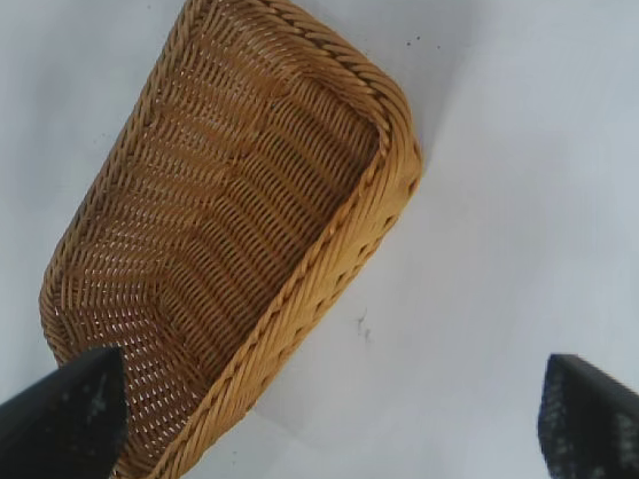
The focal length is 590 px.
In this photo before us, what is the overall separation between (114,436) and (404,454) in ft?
0.803

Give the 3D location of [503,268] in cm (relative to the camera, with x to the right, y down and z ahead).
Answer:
(9.6, 1.5, 30.7)

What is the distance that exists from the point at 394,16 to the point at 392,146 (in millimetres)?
126

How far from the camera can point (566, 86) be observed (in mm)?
297

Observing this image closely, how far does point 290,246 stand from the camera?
1.247ft

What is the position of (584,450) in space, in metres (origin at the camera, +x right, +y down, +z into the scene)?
(0.047, 0.037, 0.104)

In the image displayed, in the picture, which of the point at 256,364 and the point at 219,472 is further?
the point at 219,472

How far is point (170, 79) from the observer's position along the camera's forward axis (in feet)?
1.210

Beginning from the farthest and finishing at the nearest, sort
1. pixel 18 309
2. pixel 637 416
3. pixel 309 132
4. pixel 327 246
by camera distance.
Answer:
pixel 18 309 → pixel 309 132 → pixel 327 246 → pixel 637 416

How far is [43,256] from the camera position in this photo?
549 mm

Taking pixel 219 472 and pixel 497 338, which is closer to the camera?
pixel 497 338

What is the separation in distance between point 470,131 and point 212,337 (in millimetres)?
220

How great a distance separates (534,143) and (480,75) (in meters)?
0.050

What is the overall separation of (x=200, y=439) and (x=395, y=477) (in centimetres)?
11.0

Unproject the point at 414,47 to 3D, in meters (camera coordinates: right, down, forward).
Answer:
(0.056, -0.113, 0.347)

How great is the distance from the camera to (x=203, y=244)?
42.5cm

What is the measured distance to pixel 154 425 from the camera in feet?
1.185

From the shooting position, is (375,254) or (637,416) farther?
(375,254)

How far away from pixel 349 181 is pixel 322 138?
3.6 centimetres

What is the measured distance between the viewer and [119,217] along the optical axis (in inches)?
15.67

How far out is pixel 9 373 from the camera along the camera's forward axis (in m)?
0.564

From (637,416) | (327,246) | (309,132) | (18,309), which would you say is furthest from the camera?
(18,309)

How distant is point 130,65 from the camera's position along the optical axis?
496 millimetres
